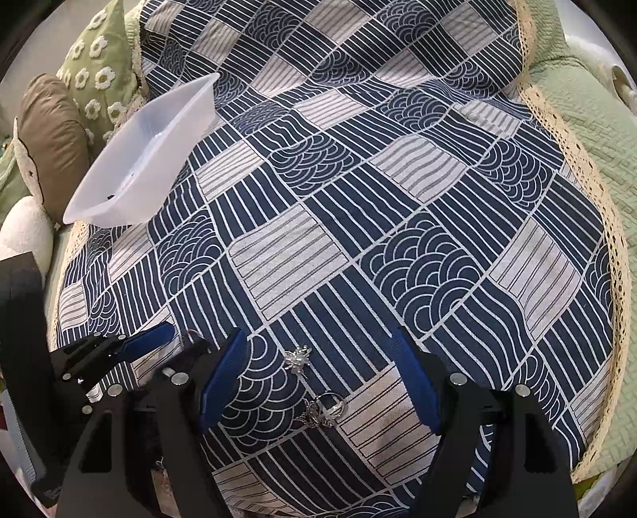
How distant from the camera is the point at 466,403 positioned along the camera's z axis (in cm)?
5.8

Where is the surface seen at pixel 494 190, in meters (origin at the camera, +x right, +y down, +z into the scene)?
(0.161, -0.068, 0.172)

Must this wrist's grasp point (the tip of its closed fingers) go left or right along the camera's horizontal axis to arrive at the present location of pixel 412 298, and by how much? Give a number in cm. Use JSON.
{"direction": "right", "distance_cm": 6.3}

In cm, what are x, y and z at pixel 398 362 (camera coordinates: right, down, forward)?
(3.7, 4.4, 10.0)

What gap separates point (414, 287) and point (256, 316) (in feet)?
0.370

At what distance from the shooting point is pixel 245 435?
0.452 feet

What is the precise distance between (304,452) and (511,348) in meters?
0.159

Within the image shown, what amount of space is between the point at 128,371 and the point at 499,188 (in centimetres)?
39.4

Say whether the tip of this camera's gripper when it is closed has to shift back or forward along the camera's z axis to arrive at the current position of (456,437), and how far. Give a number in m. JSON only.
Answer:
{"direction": "back", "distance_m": 0.083}

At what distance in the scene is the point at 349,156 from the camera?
0.723 feet

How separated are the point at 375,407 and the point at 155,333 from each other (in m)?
0.171

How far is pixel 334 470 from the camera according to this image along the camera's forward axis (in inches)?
4.71

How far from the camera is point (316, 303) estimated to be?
6.58 inches

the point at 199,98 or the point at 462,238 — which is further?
the point at 199,98

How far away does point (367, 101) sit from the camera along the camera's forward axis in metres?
0.262

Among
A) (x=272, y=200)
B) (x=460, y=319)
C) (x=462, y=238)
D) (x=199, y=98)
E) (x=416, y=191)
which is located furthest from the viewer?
(x=199, y=98)

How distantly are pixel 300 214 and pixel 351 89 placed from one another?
229 millimetres

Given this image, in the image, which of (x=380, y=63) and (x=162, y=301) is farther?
(x=380, y=63)

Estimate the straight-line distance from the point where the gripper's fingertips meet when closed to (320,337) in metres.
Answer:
0.031

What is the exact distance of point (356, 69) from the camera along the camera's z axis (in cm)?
28.3

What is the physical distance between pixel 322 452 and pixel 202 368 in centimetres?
10.6

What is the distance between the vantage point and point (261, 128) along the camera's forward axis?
0.893ft

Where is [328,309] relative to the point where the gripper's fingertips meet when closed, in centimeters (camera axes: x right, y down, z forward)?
(0.7, -0.7, 3.4)

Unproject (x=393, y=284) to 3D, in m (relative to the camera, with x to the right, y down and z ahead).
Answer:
(0.053, 0.013, 0.162)

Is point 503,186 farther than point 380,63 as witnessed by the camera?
No

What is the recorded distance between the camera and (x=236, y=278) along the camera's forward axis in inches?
7.32

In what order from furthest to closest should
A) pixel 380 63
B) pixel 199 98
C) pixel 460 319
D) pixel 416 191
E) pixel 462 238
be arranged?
1. pixel 380 63
2. pixel 199 98
3. pixel 416 191
4. pixel 462 238
5. pixel 460 319
